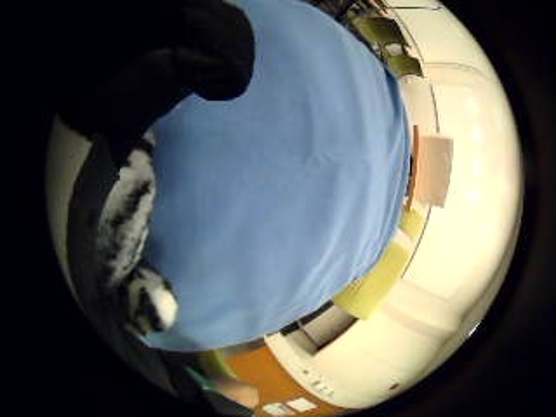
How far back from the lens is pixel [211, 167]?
About 69 millimeters.
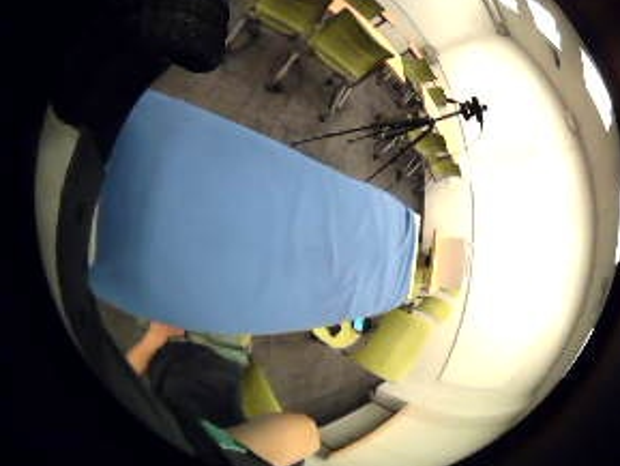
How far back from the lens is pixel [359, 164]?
About 1360 millimeters.
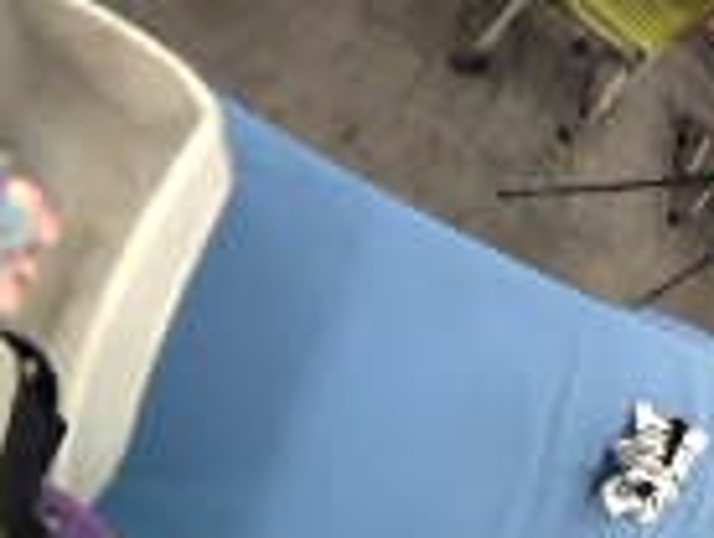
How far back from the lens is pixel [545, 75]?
About 1320 millimeters.
